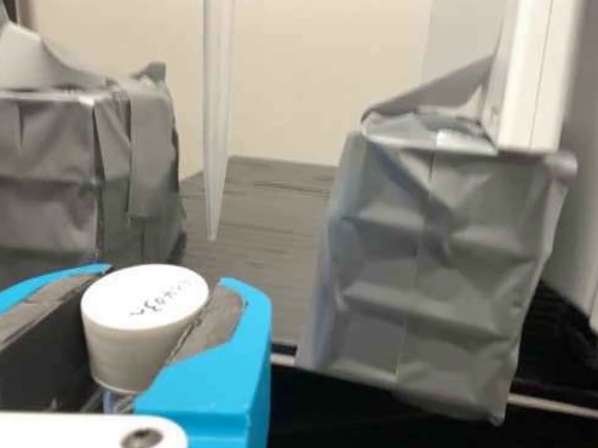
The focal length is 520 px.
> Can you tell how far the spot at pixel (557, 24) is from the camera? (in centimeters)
18 centimeters
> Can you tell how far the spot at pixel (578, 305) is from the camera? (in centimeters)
23 centimeters
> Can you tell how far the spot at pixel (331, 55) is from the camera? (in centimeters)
79 centimeters
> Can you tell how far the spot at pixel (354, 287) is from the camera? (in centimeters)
22 centimeters
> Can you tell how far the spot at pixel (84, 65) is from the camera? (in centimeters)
32 centimeters
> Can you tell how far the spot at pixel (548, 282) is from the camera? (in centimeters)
25 centimeters
